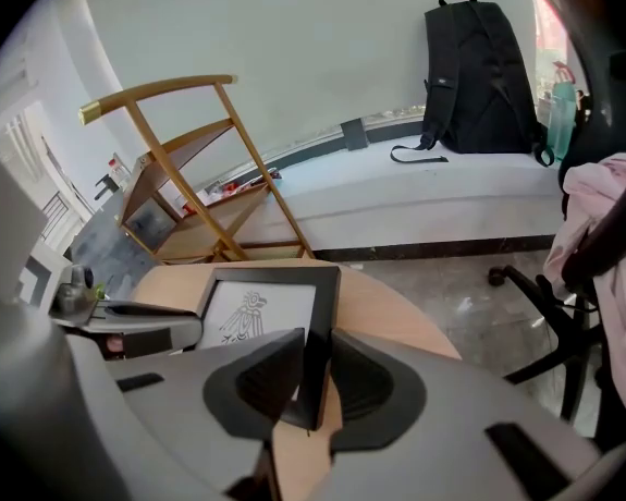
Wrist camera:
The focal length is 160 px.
> the spot at pixel x=197, y=324 further than 2 in from cam
Reply YES or NO.
YES
> So how far away from us is the spot at pixel x=430, y=308 in this picture, in inches? A rough figure will do.
around 20 in
> Who's farther from the camera here, the spot at pixel x=277, y=117 or the spot at pixel x=442, y=181?
the spot at pixel x=277, y=117
> Range to the spot at pixel x=264, y=322, in inches? A rough figure will do.
around 5 in
> please estimate depth for the spot at pixel x=452, y=281
(Unit: inches) A rough figure will do.
around 20 in
> I need to know if the spot at pixel x=391, y=234 is closer than 40 in to the camera. Reply YES or NO.
YES
> Tell me the distance between the spot at pixel x=277, y=117 and the spot at pixel x=264, y=322. (Unit: inches) A rough figure will do.
around 27 in
